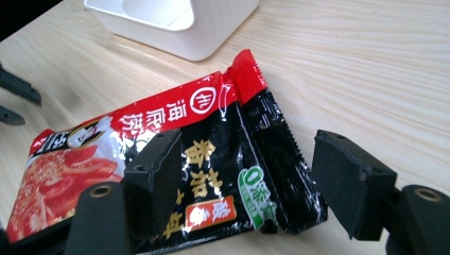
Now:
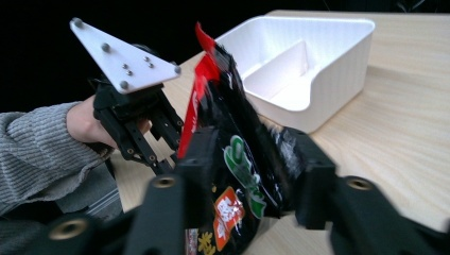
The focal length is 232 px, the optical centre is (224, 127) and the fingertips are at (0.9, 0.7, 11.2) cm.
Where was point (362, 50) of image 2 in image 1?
out of view
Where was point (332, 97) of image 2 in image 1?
[223, 12]
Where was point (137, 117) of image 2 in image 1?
out of view
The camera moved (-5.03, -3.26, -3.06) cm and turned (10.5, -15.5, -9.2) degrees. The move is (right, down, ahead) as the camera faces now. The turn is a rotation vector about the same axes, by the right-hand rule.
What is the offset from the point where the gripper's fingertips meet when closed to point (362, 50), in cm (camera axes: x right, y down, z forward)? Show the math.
Same point in image 1: out of view, so can't triangulate
Depth by eye ≈ 26.6 cm
Right of the camera ≈ 16.0 cm
Down from the camera ≈ -8.9 cm
From the fingertips = (right, down, depth) - fingertips = (16.0, -8.9, 26.6) - (0.9, 0.7, 11.2) = (15.1, -9.6, 15.4) cm
Between the fingers? no
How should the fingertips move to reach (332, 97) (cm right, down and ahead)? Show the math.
Same point in image 1: (223, 12)
Lens distortion: small
Corrected for the turn = (223, 12) rotated by (-10.5, 15.5, 9.2) degrees = (300, 63)
Parallax in y = 63 - 97 = -34 px
Pixels from centre = 63 - 127 = -64 px
Depth = (focal length × move down - pixels from centre × move ahead) / parallax = (232 × (-3.26) - (-64) × (-3.06)) / (-34) = (-756.32 - 195.84) / (-34) = -952.16 / (-34) = 28.0 cm
Right of the camera ≈ 13.2 cm
Down from the camera ≈ -3.7 cm
From the fingertips = (right, down, depth) - fingertips = (13.2, -3.7, 28.0) - (0.9, 0.7, 11.2) = (12.3, -4.4, 16.8) cm
Between the fingers? no
